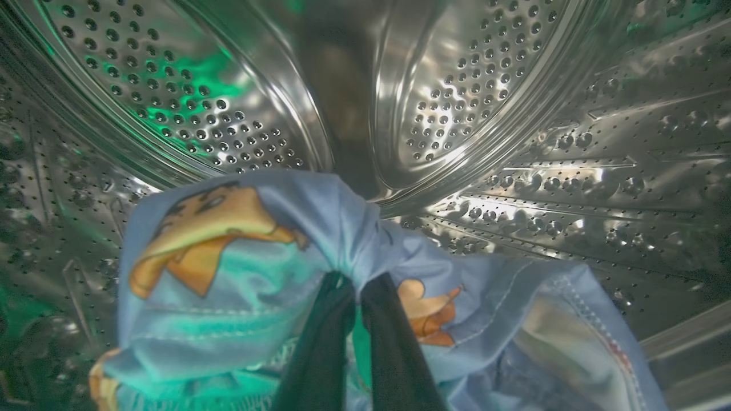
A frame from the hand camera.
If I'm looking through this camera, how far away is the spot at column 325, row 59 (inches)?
9.3 inches.
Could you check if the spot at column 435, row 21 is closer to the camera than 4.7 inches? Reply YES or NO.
NO.
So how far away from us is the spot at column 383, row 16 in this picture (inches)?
8.6 inches.
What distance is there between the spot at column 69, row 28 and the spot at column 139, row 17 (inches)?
2.5 inches.
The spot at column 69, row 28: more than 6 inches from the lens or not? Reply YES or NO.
YES.
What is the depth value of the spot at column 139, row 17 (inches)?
8.2 inches.
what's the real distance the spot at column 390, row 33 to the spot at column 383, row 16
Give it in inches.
0.5 inches.
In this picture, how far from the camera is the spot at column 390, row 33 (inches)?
8.8 inches.
